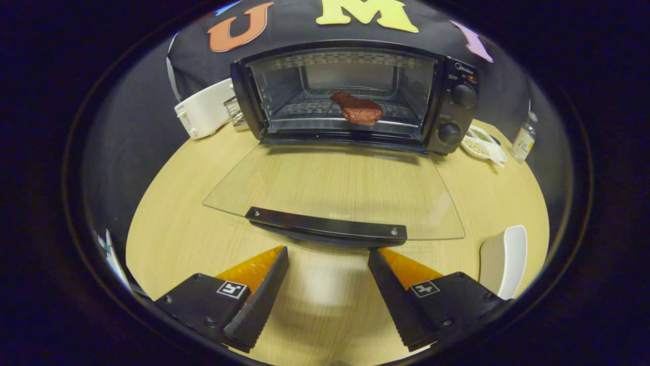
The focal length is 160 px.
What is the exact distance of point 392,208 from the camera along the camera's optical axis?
17.8cm

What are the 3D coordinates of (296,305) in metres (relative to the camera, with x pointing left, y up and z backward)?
(0.030, -0.124, -0.105)

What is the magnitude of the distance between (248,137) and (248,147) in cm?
6.1

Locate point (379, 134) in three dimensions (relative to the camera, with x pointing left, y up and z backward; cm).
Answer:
(-7.4, 8.6, -22.7)

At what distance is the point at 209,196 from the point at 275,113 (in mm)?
202

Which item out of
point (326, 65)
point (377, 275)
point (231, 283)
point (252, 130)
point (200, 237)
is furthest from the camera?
point (326, 65)

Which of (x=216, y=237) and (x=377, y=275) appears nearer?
(x=377, y=275)

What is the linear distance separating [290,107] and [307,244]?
0.291m

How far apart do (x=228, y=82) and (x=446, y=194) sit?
0.680 meters

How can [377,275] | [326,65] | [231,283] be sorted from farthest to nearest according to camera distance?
[326,65], [377,275], [231,283]

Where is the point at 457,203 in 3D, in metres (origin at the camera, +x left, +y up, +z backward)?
(-0.174, -0.028, -0.171)

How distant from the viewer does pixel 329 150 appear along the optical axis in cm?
26.4

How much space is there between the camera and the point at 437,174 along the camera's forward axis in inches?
8.28

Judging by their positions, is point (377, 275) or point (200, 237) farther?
point (200, 237)

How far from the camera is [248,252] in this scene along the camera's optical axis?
14.8cm

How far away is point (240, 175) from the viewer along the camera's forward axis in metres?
0.241

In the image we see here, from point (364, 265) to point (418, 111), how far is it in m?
0.257

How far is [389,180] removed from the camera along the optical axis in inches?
8.28

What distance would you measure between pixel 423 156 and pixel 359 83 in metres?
0.274

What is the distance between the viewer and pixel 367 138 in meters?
0.230

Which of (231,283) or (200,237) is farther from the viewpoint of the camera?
(200,237)

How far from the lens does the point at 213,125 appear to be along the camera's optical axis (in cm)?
36.7

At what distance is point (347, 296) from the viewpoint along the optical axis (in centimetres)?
11.2
